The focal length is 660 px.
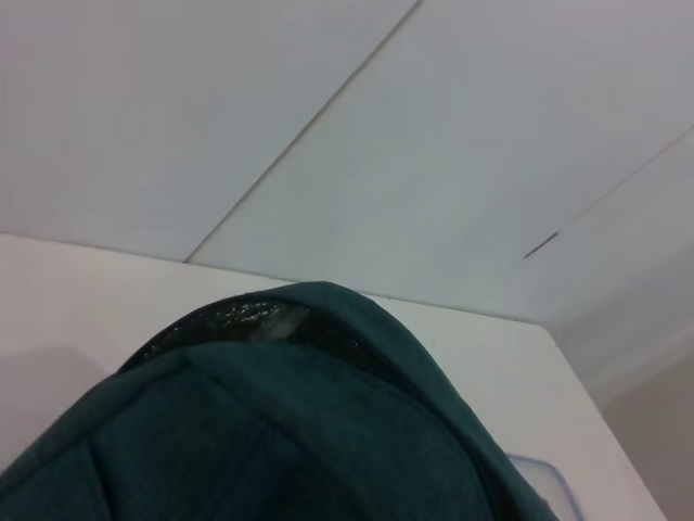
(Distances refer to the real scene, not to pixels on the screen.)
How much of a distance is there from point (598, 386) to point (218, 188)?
3.829 ft

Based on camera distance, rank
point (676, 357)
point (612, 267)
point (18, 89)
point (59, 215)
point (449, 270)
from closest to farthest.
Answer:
point (18, 89) → point (59, 215) → point (449, 270) → point (612, 267) → point (676, 357)

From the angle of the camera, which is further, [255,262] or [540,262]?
[540,262]

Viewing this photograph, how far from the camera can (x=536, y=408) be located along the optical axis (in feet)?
2.505

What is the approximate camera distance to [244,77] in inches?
14.37

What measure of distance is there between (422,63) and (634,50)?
7.12 inches

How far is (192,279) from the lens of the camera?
48.7 cm

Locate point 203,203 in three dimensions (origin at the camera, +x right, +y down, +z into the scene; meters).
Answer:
(-0.090, -0.039, 0.438)

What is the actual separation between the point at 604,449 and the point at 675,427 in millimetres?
790

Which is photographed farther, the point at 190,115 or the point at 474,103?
the point at 474,103

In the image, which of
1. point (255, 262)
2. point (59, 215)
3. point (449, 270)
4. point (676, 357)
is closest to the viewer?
point (59, 215)

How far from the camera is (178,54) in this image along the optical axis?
13.29 inches

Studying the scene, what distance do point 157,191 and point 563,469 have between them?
0.542m

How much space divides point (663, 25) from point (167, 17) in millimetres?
350

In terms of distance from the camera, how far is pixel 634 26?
1.507 ft

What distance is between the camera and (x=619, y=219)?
723 mm

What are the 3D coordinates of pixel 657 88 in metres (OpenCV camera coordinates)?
(0.255, -0.140, 0.536)

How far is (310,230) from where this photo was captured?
1.684 ft

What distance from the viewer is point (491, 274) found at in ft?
2.336

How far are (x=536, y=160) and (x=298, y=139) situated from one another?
23.3 cm

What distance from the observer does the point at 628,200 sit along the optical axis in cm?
69.2

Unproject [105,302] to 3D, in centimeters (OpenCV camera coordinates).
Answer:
(-14.8, 2.5, 42.0)

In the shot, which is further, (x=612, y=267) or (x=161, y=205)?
(x=612, y=267)
